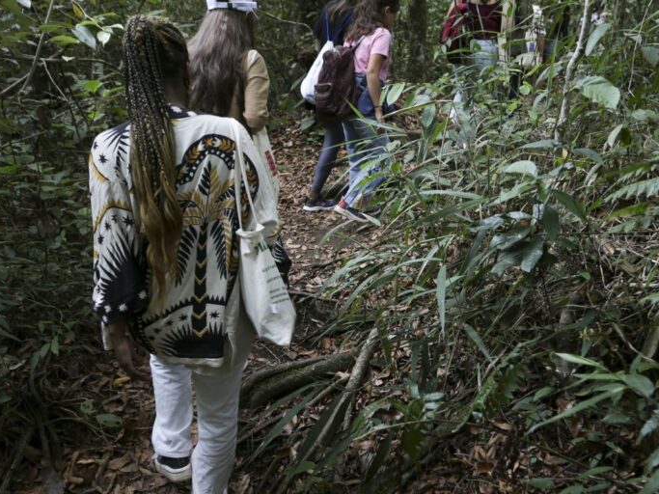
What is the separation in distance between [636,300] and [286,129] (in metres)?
7.10

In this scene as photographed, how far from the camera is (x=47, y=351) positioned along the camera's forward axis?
3.62 meters

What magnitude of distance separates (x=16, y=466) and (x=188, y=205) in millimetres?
1905

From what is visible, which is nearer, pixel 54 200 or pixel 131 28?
pixel 131 28

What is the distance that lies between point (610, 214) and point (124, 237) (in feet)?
5.52

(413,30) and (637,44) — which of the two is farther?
(413,30)

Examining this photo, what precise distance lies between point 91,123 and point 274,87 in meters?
5.12

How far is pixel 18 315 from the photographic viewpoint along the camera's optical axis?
3736 mm

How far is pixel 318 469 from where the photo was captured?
255 centimetres

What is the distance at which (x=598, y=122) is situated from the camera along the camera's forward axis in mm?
3285

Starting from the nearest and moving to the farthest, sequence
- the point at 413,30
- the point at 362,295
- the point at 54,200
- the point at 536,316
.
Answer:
1. the point at 536,316
2. the point at 362,295
3. the point at 54,200
4. the point at 413,30

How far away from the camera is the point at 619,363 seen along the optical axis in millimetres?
2490

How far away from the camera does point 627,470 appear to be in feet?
7.22

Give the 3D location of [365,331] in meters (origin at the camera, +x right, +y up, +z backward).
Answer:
(0.20, -0.49, -3.63)

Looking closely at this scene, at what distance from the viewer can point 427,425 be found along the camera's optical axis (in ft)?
8.35

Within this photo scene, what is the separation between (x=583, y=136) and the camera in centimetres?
332

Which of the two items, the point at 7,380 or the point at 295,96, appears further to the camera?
the point at 295,96

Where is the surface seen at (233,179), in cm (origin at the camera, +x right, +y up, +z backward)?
(-35, 24, -228)

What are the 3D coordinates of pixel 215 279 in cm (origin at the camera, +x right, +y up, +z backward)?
(-42, -12, -233)

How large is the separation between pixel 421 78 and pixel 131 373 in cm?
692

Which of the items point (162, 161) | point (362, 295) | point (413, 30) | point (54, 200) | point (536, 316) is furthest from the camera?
point (413, 30)

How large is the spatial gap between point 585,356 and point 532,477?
0.50 meters

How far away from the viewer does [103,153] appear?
7.22 ft
